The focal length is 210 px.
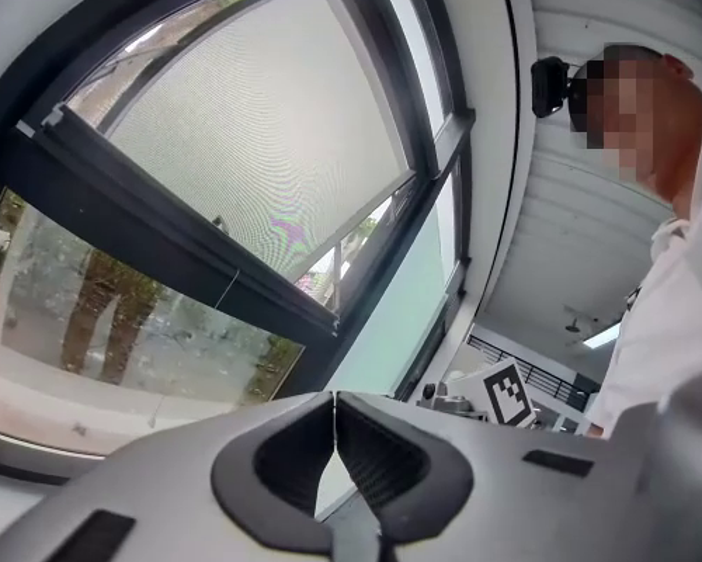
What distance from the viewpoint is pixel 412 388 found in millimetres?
2591

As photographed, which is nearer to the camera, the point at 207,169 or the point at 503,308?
the point at 207,169

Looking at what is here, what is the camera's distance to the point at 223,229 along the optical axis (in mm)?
591

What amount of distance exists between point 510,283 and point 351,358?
2816mm

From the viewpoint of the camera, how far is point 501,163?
124.6cm

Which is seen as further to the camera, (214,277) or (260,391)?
(260,391)

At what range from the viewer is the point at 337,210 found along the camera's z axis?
0.83 metres

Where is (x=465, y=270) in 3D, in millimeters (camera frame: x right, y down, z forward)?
(1392, -136, 2441)

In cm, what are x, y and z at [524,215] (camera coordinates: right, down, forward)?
(167.8, -64.0, 172.7)

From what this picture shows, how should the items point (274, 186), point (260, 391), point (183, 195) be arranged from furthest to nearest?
point (260, 391), point (274, 186), point (183, 195)

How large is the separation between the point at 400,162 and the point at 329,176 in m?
0.37

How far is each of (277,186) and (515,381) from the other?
2.390 ft

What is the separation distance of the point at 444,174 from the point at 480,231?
1.36 m

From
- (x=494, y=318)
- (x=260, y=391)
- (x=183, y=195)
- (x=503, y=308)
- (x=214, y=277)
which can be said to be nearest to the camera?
(x=214, y=277)

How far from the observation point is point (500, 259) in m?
2.22

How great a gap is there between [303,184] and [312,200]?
0.224 ft

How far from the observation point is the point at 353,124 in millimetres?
644

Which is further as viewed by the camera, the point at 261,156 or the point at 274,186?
the point at 274,186

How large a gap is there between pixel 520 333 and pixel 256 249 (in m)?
4.89

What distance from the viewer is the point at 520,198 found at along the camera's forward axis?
1452mm

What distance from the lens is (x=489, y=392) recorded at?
5.72 inches

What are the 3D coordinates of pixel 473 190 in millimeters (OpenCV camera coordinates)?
(1030, -758, 1594)

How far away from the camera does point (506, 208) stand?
1588 mm
